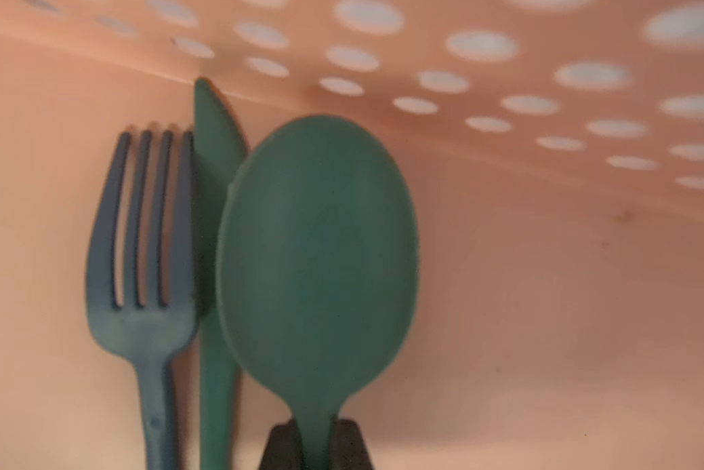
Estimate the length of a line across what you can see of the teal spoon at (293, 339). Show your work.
Actual size ≈ 3.5 cm
Opposite edges: (227, 339), (404, 339)
Apparent size = 404 - 227 = 177 px
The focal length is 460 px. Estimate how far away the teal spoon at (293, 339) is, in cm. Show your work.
Depth = focal length · actual size / apparent size = 460 · 3.5 / 177 = 9.1 cm
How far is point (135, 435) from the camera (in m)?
0.10
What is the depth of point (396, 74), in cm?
7.4
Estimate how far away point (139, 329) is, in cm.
9.4
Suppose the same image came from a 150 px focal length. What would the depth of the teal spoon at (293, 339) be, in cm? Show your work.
Depth = focal length · actual size / apparent size = 150 · 3.5 / 177 = 3.0 cm
